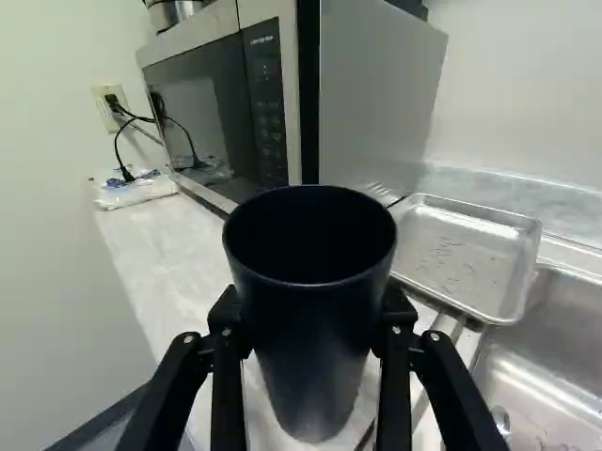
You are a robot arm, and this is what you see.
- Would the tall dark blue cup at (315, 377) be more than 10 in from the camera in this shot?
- No
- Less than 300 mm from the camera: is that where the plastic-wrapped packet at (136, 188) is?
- No
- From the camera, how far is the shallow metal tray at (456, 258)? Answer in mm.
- ~357 mm
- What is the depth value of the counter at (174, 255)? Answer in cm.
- ~39.2 cm
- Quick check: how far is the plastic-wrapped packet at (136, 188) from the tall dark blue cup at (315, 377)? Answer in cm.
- ~71.0 cm
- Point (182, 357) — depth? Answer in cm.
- ~11.0 cm
